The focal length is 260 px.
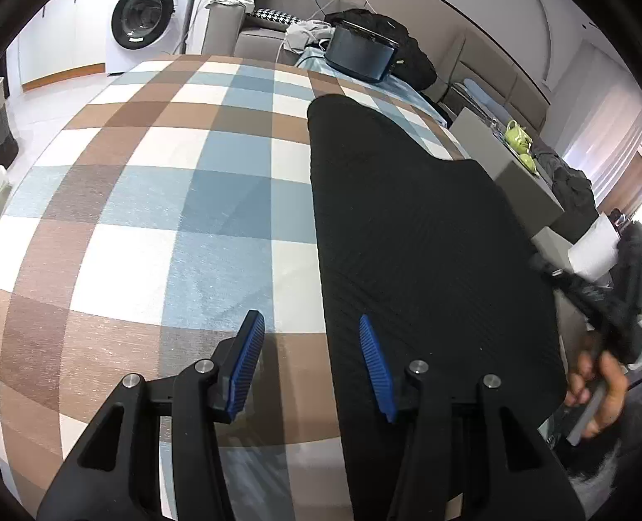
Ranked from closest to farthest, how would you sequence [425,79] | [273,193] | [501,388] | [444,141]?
[501,388] → [273,193] → [444,141] → [425,79]

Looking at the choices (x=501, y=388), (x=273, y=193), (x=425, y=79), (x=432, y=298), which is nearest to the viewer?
(x=501, y=388)

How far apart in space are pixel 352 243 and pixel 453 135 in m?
1.005

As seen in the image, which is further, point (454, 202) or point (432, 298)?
point (454, 202)

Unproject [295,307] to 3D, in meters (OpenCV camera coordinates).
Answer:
(-0.017, 0.032, 0.171)

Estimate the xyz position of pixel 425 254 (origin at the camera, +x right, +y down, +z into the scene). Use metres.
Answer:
(0.088, -0.005, 0.202)

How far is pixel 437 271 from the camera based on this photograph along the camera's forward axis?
0.652ft

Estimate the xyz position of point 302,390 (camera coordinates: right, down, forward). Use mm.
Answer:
(-10, 80, 142)

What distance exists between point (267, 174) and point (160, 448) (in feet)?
0.773

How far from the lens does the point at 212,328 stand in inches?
5.63

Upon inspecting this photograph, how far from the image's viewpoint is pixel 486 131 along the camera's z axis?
2.205 ft

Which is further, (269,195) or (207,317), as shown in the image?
(269,195)

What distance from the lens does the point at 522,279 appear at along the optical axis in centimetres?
24.0

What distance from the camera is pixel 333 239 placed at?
179 mm

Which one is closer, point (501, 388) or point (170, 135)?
point (501, 388)

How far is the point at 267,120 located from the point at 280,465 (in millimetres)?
343

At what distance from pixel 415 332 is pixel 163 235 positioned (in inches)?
7.53

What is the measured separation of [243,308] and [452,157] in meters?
0.442

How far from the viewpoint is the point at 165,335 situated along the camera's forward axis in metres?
0.129

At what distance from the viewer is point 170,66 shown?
30.8 cm

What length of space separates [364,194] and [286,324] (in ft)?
0.414

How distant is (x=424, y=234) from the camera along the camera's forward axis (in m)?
0.214

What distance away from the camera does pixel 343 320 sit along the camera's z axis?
5.83 inches
